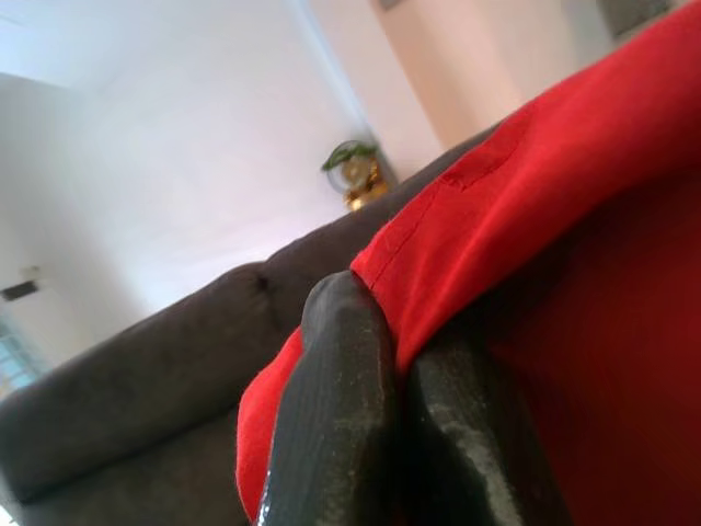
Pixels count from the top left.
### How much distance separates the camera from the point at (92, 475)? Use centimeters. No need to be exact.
I'd estimate 83 cm.

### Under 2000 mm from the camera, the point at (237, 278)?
yes

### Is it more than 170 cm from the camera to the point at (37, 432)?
no

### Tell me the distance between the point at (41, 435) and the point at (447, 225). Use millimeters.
About 1016 mm apart.

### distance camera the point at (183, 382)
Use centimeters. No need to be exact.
The camera is 80 cm from the point at (183, 382).

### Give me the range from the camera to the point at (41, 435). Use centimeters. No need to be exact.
It's roughly 82 cm from the lens.

